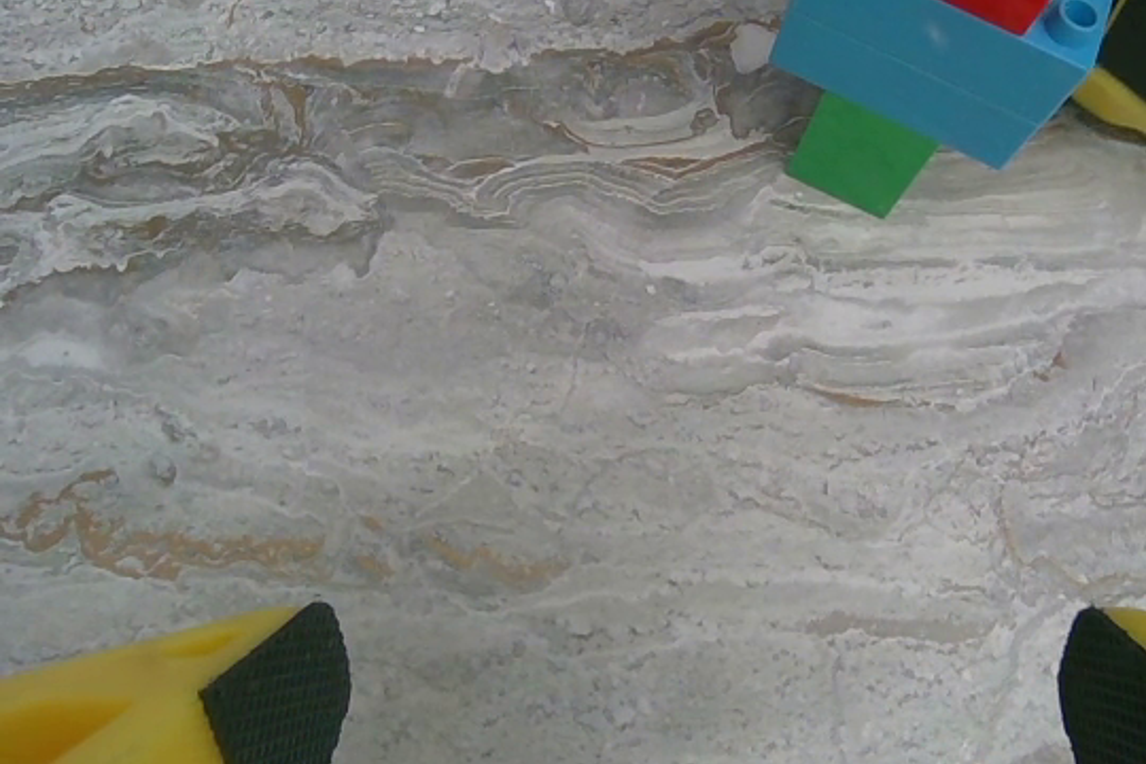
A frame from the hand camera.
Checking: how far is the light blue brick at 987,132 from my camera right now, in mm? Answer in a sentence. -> The light blue brick at 987,132 lies at roughly 191 mm from the camera.
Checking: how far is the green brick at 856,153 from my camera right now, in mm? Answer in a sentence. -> The green brick at 856,153 lies at roughly 221 mm from the camera.
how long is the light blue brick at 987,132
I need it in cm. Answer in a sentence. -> Along its longest axis, the light blue brick at 987,132 measures 6.1 cm.
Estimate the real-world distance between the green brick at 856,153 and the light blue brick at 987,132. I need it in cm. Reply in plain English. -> Straight-line distance, the green brick at 856,153 to the light blue brick at 987,132: 3.9 cm.
